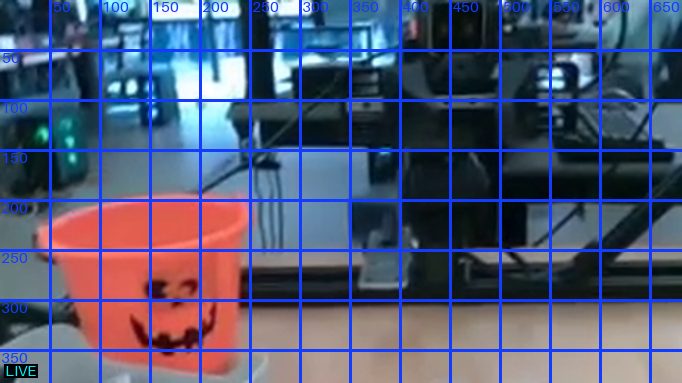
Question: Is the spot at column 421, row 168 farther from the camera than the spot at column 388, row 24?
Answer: nope

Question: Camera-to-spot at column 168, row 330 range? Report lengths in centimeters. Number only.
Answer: 56.0

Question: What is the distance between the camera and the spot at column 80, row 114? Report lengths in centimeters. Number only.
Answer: 488.4

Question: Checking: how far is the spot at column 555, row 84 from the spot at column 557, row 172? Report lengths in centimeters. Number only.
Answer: 47.6

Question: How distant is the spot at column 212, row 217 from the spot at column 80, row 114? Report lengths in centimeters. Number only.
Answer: 450.4

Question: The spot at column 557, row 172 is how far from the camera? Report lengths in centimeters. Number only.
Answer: 105.6

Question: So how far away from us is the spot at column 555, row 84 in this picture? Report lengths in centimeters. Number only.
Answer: 60.4

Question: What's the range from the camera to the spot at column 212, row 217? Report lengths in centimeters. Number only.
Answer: 65.9

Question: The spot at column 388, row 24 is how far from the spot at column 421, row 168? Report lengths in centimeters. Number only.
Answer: 57.7

